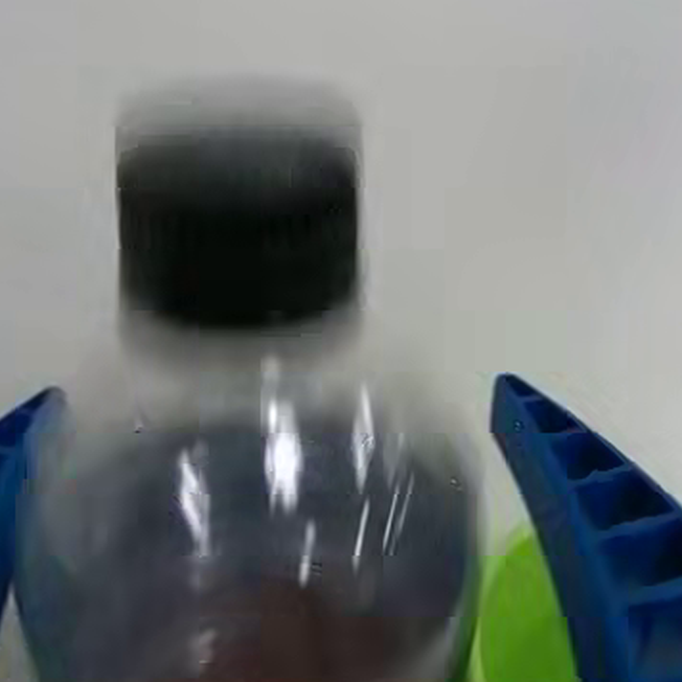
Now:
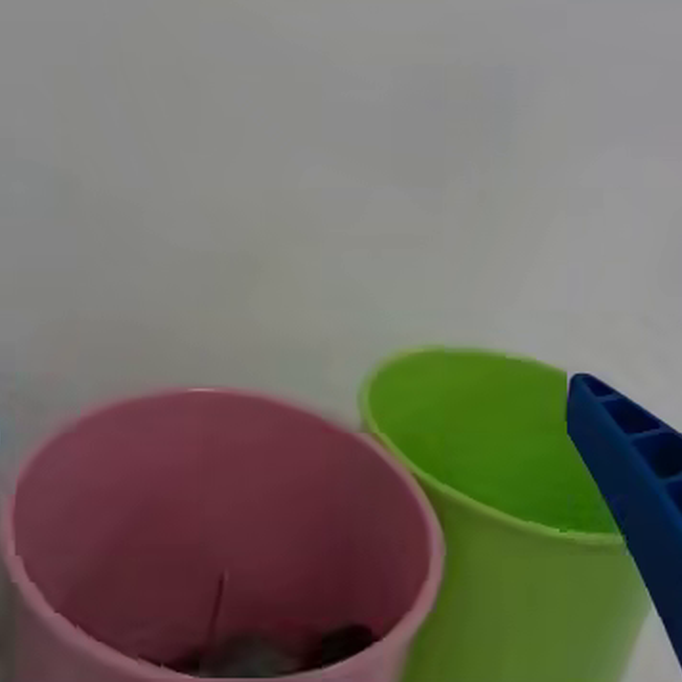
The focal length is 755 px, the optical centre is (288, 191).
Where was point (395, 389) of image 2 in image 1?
[504, 603]
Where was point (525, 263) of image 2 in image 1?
[648, 320]
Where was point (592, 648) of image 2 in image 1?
out of view
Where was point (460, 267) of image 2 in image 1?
[563, 342]
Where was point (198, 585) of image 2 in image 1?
out of view
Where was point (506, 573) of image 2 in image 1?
out of view
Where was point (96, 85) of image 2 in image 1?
out of view
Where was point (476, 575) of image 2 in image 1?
out of view
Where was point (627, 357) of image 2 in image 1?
out of view
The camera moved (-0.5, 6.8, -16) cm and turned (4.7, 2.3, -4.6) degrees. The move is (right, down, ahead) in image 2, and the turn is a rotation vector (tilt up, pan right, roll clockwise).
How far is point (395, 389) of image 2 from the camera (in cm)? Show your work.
In image 1: (504, 603)
Lens distortion: small
With the camera's turn undone = (504, 603) rotated by (-4.7, -2.3, 4.6) degrees = (444, 698)
Disparity in y = 698 - 389 = 309 px
Pixels from centre = 698 - 191 = 507 px
Depth = (focal length * move down - pixels from centre * move ahead) / disparity = (755 * 6.8 - 507 * (-16)) / 309 = (5134 - (-8112)) / 309 = 13246 / 309 = 42.9 cm
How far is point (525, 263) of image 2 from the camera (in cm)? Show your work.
In image 1: (648, 320)
Lens distortion: small
With the camera's turn undone = (648, 320) rotated by (-4.7, -2.3, 4.6) degrees = (604, 409)
Disparity in y = 409 - 263 = 146 px
Pixels from centre = 409 - 191 = 218 px
Depth = (focal length * move down - pixels from centre * move ahead) / disparity = (755 * 6.8 - 218 * (-16)) / 146 = (5134 - (-3488)) / 146 = 8622 / 146 = 59.1 cm
